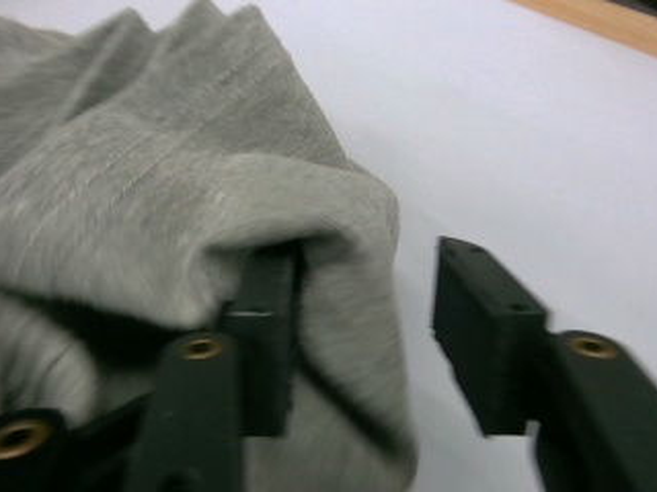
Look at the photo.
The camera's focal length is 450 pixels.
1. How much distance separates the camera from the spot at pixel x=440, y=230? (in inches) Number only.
7.0
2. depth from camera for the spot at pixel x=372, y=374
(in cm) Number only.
10.9
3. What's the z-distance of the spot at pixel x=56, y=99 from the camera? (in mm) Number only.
167
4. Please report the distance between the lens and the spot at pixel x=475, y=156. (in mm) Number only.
201
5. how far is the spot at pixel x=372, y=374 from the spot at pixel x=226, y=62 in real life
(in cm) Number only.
12.2
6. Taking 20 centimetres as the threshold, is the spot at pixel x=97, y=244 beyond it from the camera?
No
